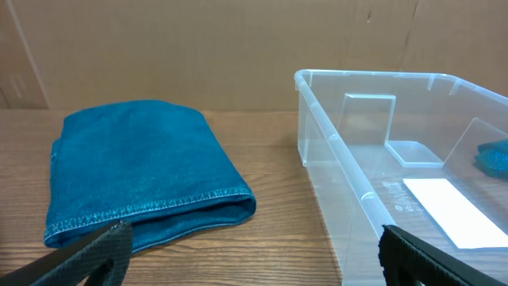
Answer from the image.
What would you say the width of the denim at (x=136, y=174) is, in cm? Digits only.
24.7
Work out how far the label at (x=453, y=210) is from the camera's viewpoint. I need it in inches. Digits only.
13.6
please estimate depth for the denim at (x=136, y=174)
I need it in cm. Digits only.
30.4
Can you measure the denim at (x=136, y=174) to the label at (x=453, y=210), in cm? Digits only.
41.5
